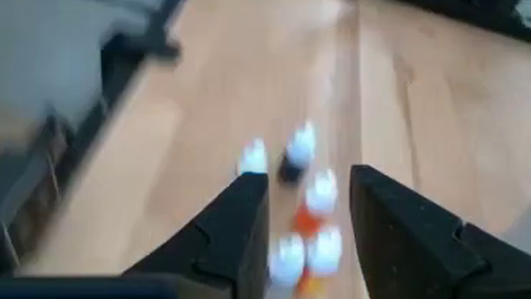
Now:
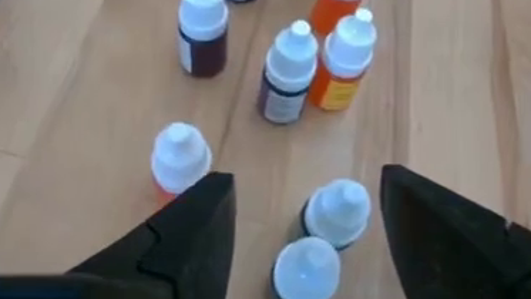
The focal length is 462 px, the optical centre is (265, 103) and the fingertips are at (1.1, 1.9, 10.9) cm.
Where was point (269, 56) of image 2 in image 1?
[270, 257]
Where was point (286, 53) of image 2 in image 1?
[286, 261]
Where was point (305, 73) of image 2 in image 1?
[295, 272]
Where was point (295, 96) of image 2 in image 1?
[287, 286]
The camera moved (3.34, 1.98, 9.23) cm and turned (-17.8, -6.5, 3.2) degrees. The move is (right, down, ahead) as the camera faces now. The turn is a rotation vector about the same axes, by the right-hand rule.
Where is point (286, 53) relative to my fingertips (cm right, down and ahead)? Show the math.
Same point in image 1: (286, 261)
Lens distortion: small
Corrected for the turn = (286, 261) rotated by (17.8, 6.5, -3.2) degrees = (341, 110)
Shift in y = 110 - 53 = 57 px
Pixels from centre = 110 - 103 = 7 px
Depth = (focal length * move down - pixels from centre * move ahead) / shift = (462 * 1.98 - 7 * 9.23) / 57 = (914.76 - 64.61) / 57 = 850.15 / 57 = 14.9 cm
Right of the camera = (x - centre x) * depth / focal length = (286 - 265) * 14.9 / 462 = 0.7 cm
Down from the camera = (y - centre y) * depth / focal length = (53 - 103) * 14.9 / 462 = -1.6 cm
Offset = (right, down, depth) - fingertips = (0.7, -1.6, 14.9) - (1.1, 1.9, 10.9) = (-0.4, -3.5, 4.0) cm
Would closing now pinch that exact spot? no
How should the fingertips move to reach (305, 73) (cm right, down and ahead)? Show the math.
Same point in image 1: (295, 272)
Lens distortion: small
Corrected for the turn = (295, 272) rotated by (17.8, 6.5, -3.2) degrees = (350, 119)
Shift in y = 119 - 73 = 46 px
Pixels from centre = 119 - 103 = 16 px
Depth = (focal length * move down - pixels from centre * move ahead) / shift = (462 * 1.98 - 16 * 9.23) / 46 = (914.76 - 147.68) / 46 = 767.08 / 46 = 16.7 cm
Right of the camera = (x - centre x) * depth / focal length = (305 - 265) * 16.7 / 462 = 1.4 cm
Down from the camera = (y - centre y) * depth / focal length = (73 - 103) * 16.7 / 462 = -1.1 cm
Offset = (right, down, depth) - fingertips = (1.4, -1.1, 16.7) - (1.1, 1.9, 10.9) = (0.3, -3.0, 5.8) cm
Would closing now pinch that exact spot? no
